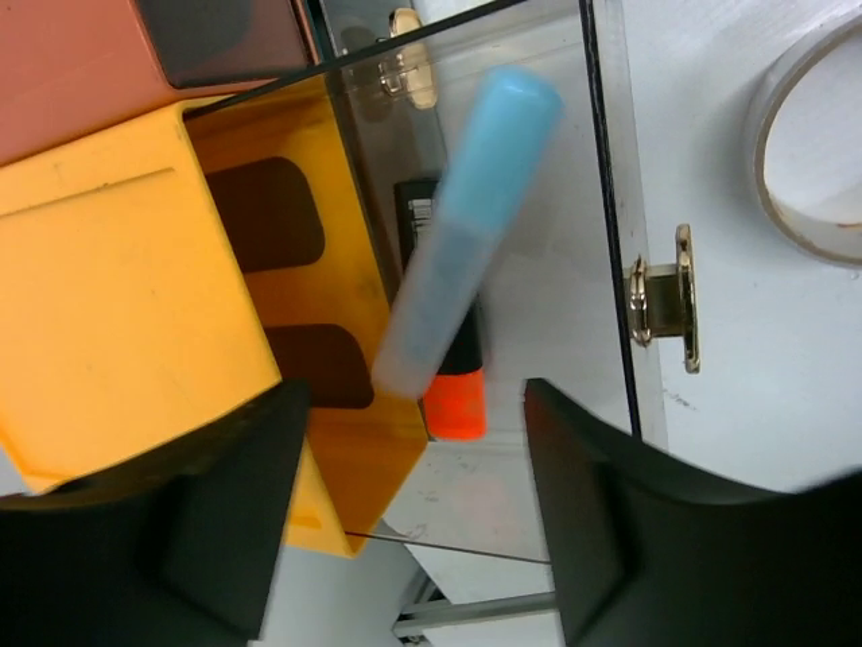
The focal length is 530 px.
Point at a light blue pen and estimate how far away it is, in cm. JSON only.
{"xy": [516, 113], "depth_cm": 14.8}
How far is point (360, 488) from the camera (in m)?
0.223
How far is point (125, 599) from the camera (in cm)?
6.5
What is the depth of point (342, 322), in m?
0.238
